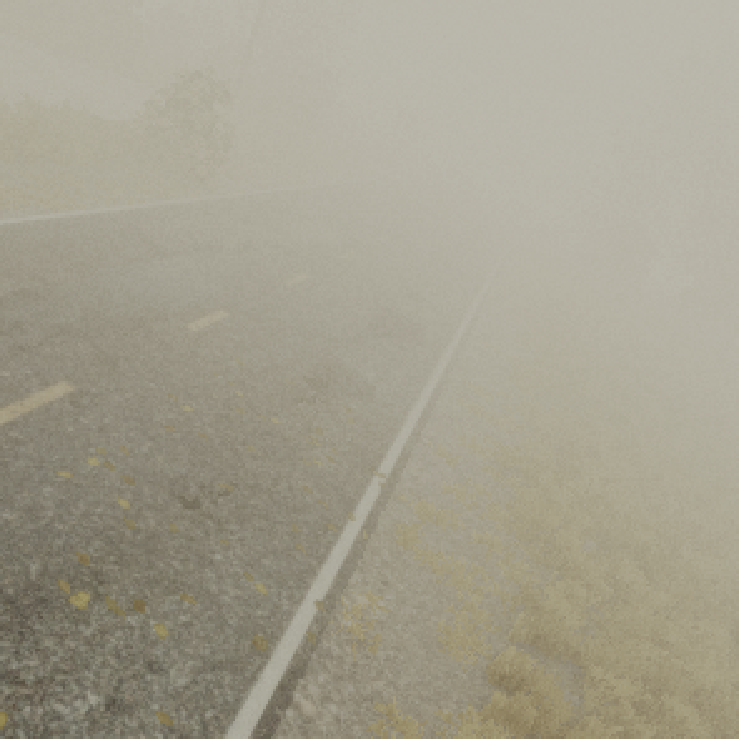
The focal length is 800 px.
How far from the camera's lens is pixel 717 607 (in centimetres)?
1259

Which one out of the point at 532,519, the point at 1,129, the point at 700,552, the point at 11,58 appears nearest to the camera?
the point at 532,519

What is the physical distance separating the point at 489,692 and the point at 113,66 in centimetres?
3480

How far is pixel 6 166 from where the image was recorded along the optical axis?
16.2 m

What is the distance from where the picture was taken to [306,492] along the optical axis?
31.7ft

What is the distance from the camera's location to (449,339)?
20386 millimetres

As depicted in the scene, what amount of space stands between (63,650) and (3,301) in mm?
6037

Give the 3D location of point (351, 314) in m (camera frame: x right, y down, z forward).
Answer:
(-0.47, -1.02, 17.69)

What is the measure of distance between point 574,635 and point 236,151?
24148mm

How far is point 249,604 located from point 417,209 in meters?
32.8

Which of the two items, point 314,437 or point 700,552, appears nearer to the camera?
point 314,437

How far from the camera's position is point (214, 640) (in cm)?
643

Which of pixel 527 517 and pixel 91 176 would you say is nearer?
pixel 527 517

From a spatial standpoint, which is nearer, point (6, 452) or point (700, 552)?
point (6, 452)

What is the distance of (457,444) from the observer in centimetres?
1450

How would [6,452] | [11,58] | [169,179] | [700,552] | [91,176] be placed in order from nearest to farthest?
[6,452] → [700,552] → [91,176] → [169,179] → [11,58]

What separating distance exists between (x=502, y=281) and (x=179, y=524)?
2721cm

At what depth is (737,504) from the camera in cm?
1928

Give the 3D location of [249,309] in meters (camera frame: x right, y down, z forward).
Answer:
(-2.20, -0.97, 14.58)
